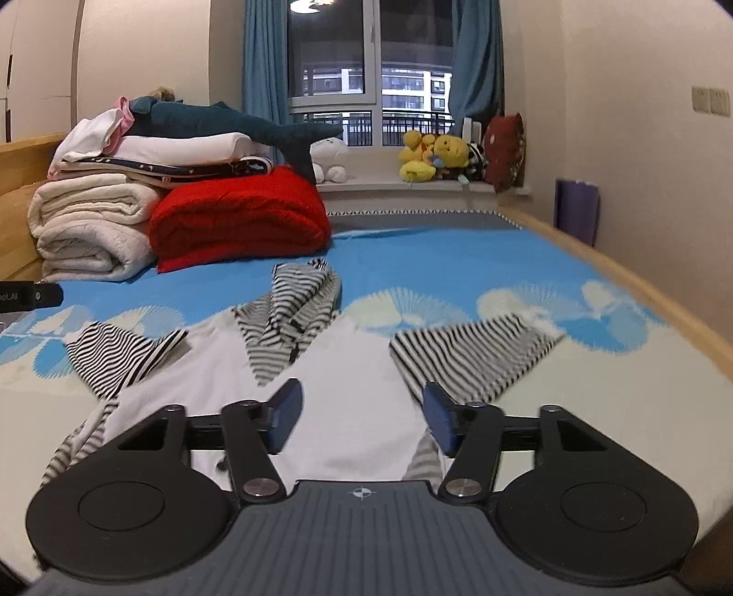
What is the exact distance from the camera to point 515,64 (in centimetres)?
125.6

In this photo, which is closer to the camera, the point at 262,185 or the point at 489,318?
the point at 489,318

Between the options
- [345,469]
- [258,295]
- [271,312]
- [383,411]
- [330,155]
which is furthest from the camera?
[330,155]

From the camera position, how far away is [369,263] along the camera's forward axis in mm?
962

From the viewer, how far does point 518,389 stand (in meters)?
0.481

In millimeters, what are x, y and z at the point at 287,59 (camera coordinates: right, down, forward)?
(-520, -1686, 1812)

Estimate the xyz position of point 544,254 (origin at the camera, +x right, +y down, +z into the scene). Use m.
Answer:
(0.589, -0.185, 1.010)

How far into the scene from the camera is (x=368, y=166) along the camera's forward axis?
168.1cm

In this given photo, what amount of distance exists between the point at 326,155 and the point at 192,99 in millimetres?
693

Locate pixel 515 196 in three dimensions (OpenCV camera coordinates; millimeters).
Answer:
(720, -552, 1481)

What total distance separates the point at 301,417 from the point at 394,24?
8.097 feet

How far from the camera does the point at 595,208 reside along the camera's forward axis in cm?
120.9

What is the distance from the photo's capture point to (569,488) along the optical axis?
51 mm

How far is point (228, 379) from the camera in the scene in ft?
1.712

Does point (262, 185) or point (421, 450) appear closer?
point (421, 450)

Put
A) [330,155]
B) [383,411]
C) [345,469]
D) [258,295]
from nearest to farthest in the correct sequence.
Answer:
[345,469] → [383,411] → [258,295] → [330,155]

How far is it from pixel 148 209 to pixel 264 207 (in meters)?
0.424

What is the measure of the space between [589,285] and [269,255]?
0.944 m

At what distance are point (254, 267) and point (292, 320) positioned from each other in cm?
38.0

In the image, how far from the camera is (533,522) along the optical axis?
0.148 feet

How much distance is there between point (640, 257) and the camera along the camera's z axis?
100.4cm

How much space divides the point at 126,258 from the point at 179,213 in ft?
0.783
